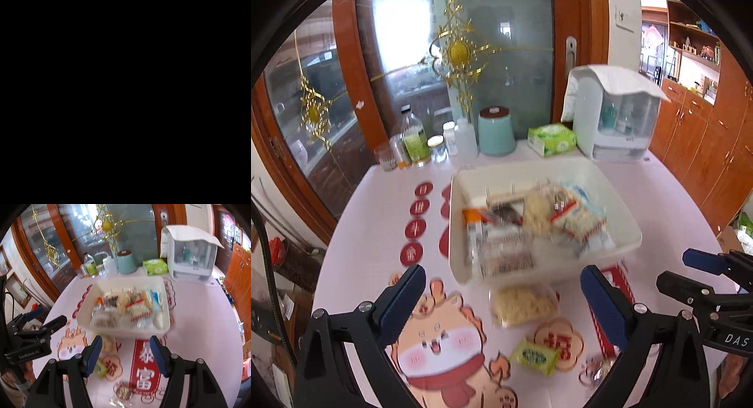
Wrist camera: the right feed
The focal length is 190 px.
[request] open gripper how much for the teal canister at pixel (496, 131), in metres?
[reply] ~0.105 metres.
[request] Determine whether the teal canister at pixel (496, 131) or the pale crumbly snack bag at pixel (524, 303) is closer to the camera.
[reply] The pale crumbly snack bag.
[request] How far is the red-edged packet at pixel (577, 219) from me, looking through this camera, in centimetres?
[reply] ~31.3 centimetres.
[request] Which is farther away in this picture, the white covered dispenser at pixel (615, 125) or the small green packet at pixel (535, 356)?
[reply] The white covered dispenser.
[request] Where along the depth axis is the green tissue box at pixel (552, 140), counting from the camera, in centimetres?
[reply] ~52.8 centimetres.
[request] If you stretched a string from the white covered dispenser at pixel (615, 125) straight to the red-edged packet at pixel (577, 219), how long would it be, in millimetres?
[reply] ~358 millimetres.
